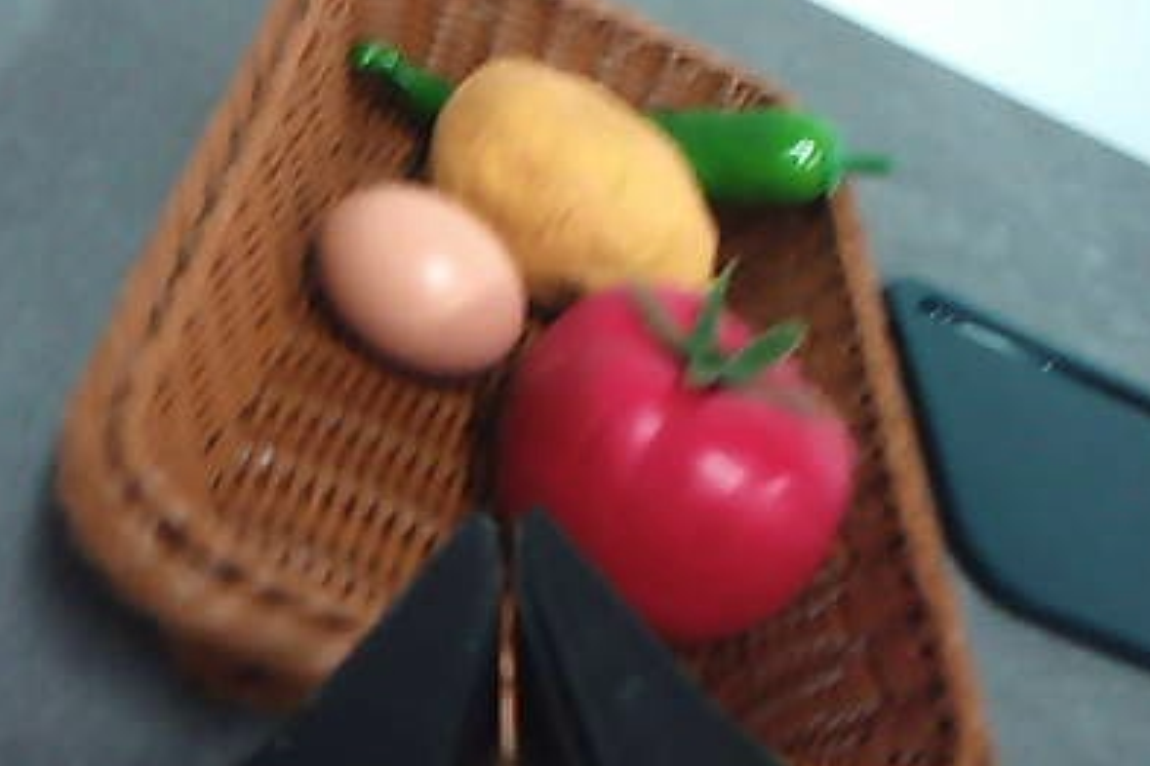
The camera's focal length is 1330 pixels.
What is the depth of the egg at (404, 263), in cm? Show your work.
True size ≈ 5.8 cm
Endpoints: (342, 201), (499, 358)
Size in the image = √((499 − 342)² + (358 − 201)²) = 222 px
Distance from the camera = focal length × true size ÷ size in the image = 1330 × 5.8 ÷ 222 = 34.7 cm
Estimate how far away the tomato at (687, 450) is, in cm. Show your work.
True size ≈ 7.9 cm
Endpoints: (546, 336), (823, 560)
Size in the image = √((823 − 546)² + (560 − 336)²) = 356 px
Distance from the camera = focal length × true size ÷ size in the image = 1330 × 7.9 ÷ 356 = 29.5 cm
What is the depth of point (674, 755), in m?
0.081
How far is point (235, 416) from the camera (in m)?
0.313
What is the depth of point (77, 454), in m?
0.226
